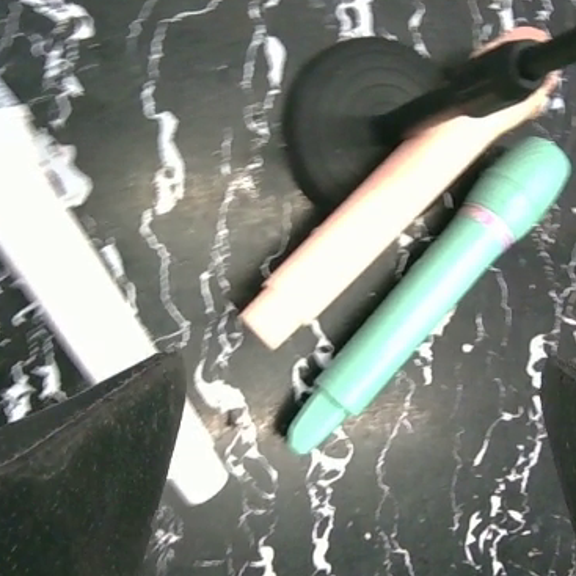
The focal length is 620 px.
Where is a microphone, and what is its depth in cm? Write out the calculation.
Pixel: (523, 184)
Edges: (287, 439), (557, 147)
Apparent size = √((557 − 287)² + (439 − 147)²) = 398 px
Actual size ≈ 23.1 cm
Depth = focal length × actual size / apparent size = 620 × 23.1 / 398 = 36.0 cm
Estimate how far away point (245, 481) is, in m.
0.348
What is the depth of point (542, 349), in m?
0.423
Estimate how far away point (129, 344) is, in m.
0.294
